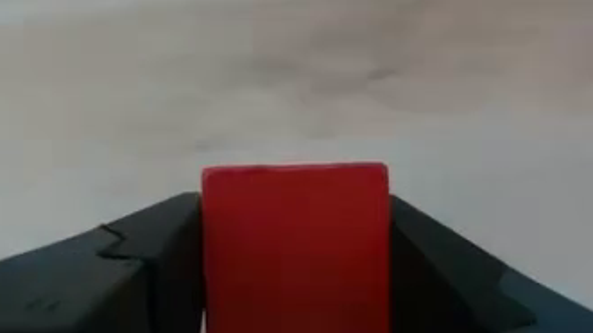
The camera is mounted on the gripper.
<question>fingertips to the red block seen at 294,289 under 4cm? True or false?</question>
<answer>true</answer>
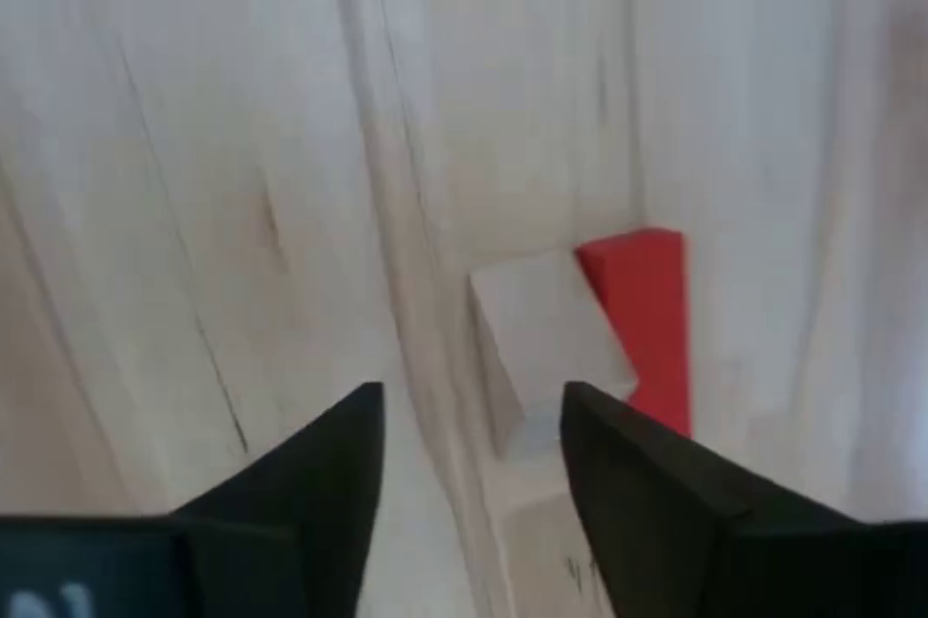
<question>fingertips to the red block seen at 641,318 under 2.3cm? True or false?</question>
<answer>false</answer>
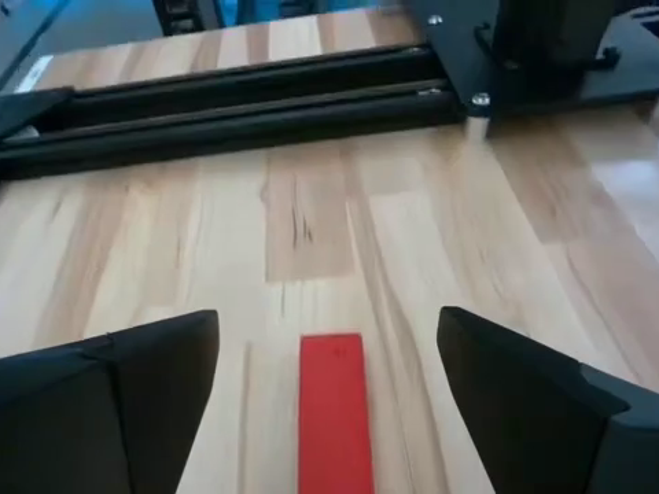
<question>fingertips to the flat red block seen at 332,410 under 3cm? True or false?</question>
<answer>false</answer>
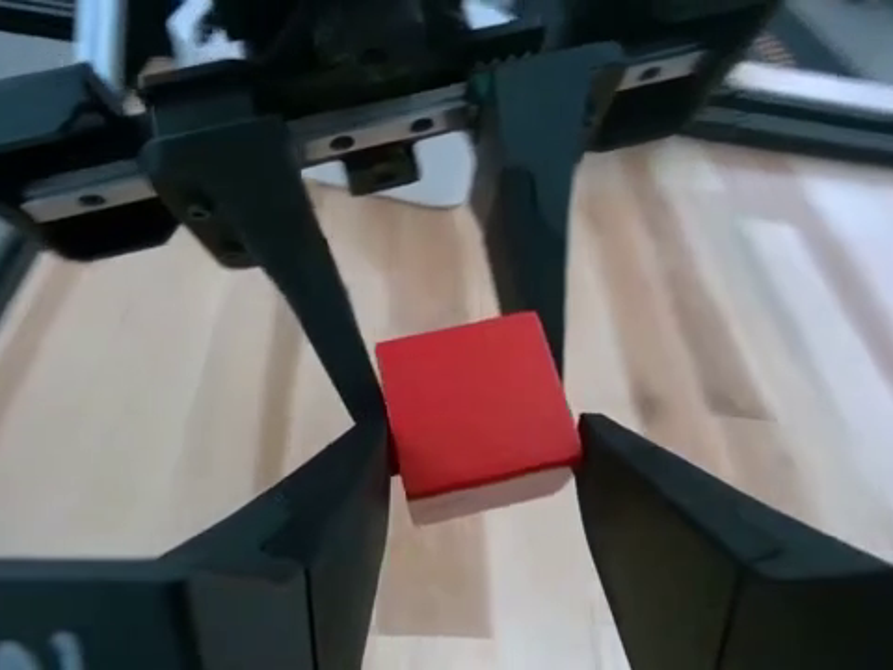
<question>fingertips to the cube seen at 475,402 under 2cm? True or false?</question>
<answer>true</answer>
